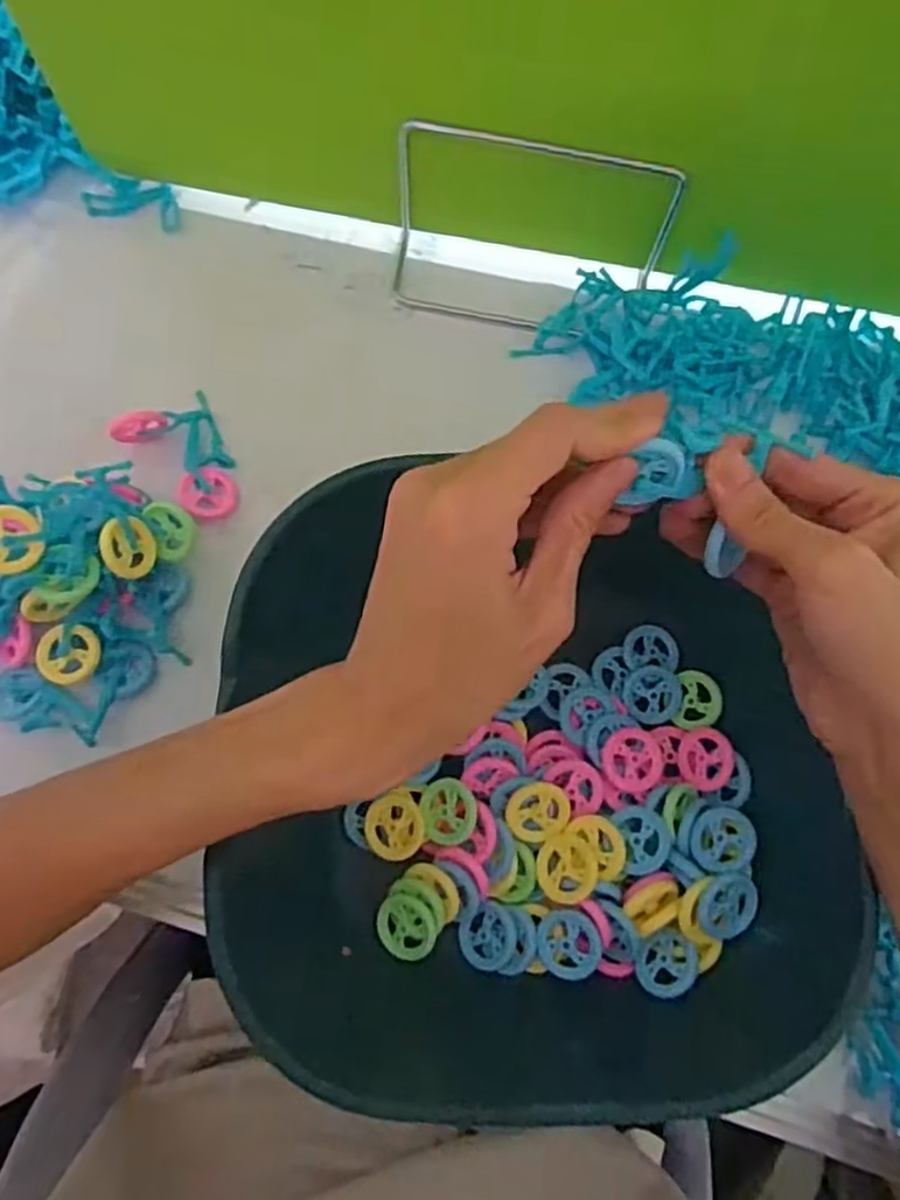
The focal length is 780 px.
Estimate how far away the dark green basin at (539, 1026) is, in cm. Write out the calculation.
Edges: (203, 900), (879, 900)
Real size ≈ 29.6 cm
Size in the image = 879 − 203 = 676 px
Depth = focal length × real size / size in the image = 780 × 29.6 / 676 = 34.2 cm
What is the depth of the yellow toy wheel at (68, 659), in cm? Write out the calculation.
Edges: (34, 654), (102, 654)
Real size ≈ 3.3 cm
Size in the image = 102 − 34 = 68 px
Depth = focal length × real size / size in the image = 780 × 3.3 / 68 = 37.9 cm
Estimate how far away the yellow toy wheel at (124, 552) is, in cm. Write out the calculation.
Edges: (128, 517), (128, 580)
Real size ≈ 3.0 cm
Size in the image = 580 − 517 = 63 px
Depth = focal length × real size / size in the image = 780 × 3.0 / 63 = 37.1 cm
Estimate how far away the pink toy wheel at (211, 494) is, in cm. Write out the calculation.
Edges: (176, 494), (239, 494)
Real size ≈ 3.4 cm
Size in the image = 239 − 176 = 63 px
Depth = focal length × real size / size in the image = 780 × 3.4 / 63 = 42.1 cm
